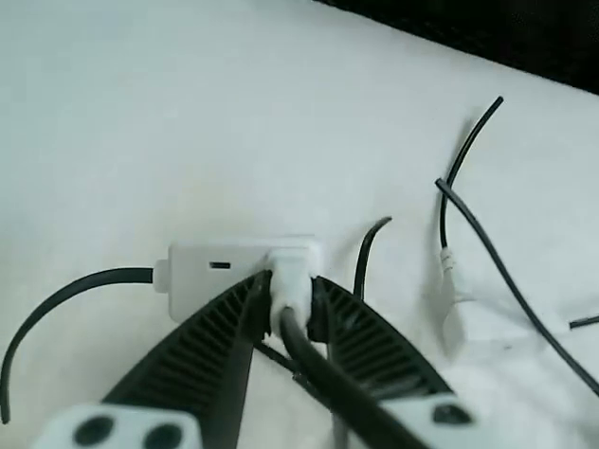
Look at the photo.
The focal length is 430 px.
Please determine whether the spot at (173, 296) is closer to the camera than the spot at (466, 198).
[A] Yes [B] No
[A] Yes
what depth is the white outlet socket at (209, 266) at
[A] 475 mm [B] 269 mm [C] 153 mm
[C] 153 mm
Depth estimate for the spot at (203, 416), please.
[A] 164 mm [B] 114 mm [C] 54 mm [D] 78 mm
[D] 78 mm
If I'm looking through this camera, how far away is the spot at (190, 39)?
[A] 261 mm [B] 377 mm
[B] 377 mm
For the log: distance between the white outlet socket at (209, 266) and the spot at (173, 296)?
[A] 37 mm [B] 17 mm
[B] 17 mm
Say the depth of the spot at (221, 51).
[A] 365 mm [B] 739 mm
[A] 365 mm
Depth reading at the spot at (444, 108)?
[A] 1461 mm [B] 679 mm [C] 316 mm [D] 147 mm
[C] 316 mm
